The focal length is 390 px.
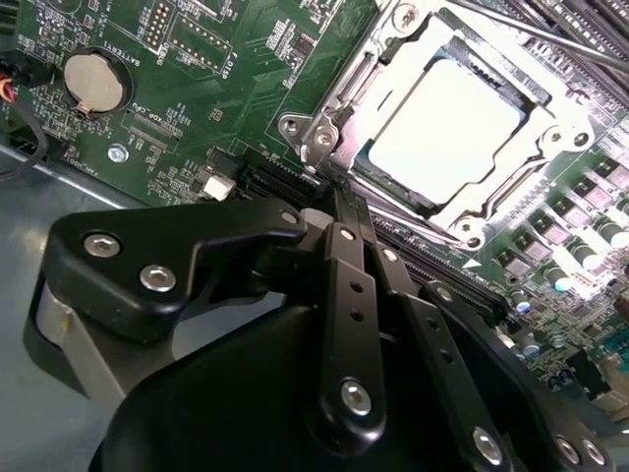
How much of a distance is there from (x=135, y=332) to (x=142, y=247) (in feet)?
0.057

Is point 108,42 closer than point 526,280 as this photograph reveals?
Yes

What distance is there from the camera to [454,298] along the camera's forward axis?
0.117m

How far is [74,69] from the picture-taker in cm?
13.3

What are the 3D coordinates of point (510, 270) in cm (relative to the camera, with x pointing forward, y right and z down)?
(17.2, 8.8, 1.7)

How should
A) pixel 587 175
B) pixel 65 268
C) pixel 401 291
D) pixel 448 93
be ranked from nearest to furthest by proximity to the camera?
pixel 65 268 < pixel 401 291 < pixel 448 93 < pixel 587 175

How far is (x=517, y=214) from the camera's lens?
16.4 cm

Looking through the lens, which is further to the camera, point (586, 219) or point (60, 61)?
point (586, 219)

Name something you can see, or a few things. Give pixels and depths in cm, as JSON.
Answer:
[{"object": "motherboard", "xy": [197, 80], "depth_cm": 13.9}, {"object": "cpu", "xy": [447, 128], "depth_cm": 13.8}]

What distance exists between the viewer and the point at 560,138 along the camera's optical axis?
0.140m

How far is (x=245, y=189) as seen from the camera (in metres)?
0.155

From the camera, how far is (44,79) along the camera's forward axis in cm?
13.6

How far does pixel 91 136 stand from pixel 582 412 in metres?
0.275

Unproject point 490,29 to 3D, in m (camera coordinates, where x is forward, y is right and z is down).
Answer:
(0.126, 0.058, -0.066)

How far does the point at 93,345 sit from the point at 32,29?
125 millimetres

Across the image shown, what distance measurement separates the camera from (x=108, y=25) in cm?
13.0

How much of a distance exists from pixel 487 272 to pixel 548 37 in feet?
0.328

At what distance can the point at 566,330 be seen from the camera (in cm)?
20.1
